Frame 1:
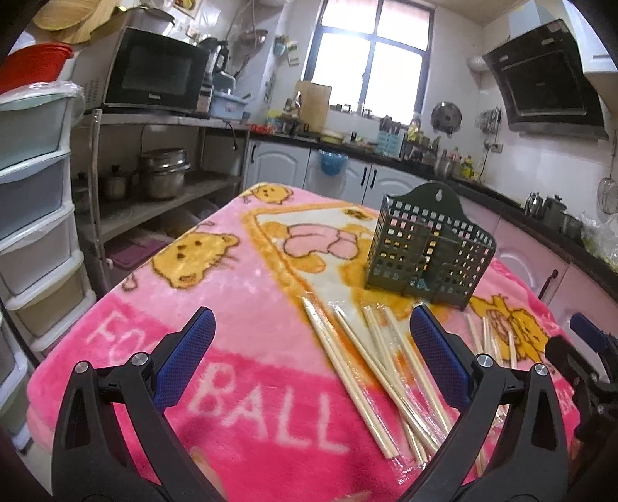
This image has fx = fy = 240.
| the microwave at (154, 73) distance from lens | 19.0 inches. |
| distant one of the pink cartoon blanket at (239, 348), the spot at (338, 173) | The spot at (338, 173). |
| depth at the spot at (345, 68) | 68.6 inches. |
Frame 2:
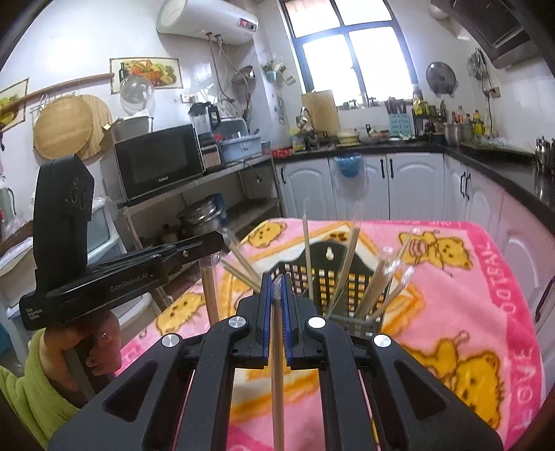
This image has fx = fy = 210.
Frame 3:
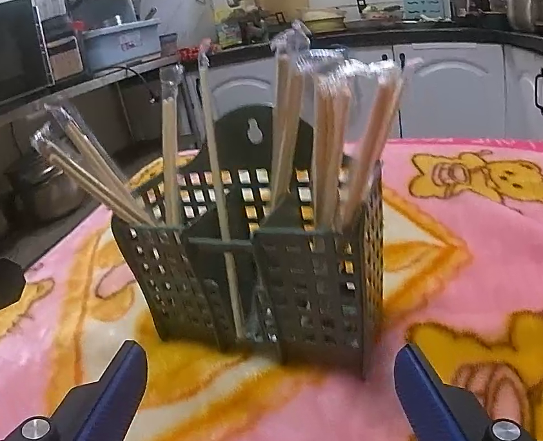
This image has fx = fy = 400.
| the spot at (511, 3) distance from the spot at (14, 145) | 72.7 inches. |
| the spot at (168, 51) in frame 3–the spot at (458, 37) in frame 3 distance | 45.2 inches. |
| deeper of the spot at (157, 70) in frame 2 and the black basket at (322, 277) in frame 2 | The spot at (157, 70) in frame 2. |
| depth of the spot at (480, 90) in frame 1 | 56.7 inches. |
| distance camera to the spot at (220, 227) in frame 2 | 46.3 inches. |
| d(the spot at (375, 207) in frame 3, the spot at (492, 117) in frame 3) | 51.6 inches. |
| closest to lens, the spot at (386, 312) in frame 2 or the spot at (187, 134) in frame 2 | The spot at (386, 312) in frame 2. |
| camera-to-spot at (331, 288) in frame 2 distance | 11.7 inches. |
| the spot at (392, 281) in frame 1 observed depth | 12.4 inches. |
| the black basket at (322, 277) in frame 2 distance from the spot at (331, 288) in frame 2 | 0.8 inches. |
